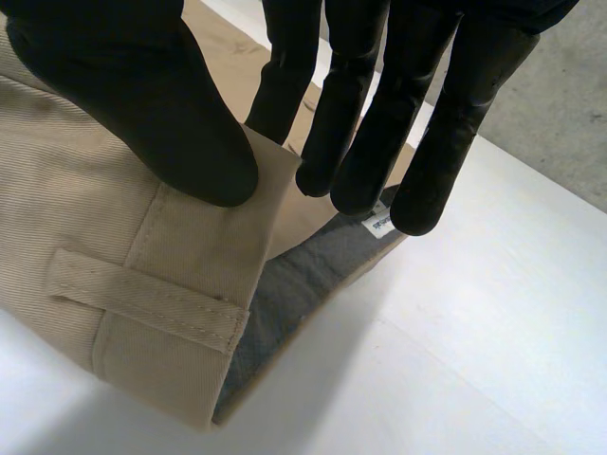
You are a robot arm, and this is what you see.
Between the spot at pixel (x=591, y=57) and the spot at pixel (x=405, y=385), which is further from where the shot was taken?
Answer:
spot at pixel (x=591, y=57)
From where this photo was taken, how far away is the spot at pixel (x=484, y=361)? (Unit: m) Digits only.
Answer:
0.210
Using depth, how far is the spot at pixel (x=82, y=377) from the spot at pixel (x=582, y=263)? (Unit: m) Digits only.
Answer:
0.437
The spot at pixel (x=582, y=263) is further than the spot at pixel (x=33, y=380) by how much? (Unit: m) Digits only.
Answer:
0.248
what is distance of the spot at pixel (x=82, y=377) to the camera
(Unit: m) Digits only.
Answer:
0.132
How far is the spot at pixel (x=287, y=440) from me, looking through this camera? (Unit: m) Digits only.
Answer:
0.140
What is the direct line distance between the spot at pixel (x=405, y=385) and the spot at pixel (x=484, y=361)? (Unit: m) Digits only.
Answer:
0.063
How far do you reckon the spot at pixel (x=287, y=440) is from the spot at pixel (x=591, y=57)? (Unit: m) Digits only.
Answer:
0.659
